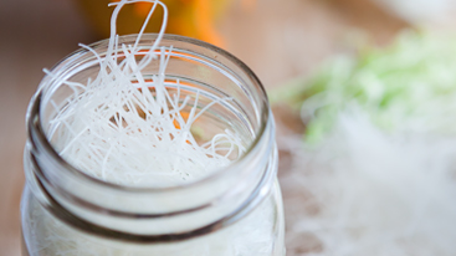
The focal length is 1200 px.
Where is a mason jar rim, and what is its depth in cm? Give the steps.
Pixel: (143, 193)
Endpoints: (31, 155), (272, 138)
Size in pixels = √((272 − 31)² + (155 − 138)²) = 242 px
Physical size ≈ 6.9 cm
Depth = focal length × physical size / size in pixels = 1200 × 6.9 / 242 = 34.2 cm
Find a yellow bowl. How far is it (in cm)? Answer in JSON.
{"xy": [131, 16], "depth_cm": 50.1}
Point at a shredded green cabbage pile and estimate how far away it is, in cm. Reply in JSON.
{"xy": [403, 87], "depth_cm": 52.7}
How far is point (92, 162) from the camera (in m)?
0.371
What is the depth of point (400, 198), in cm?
48.0
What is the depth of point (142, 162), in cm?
36.8
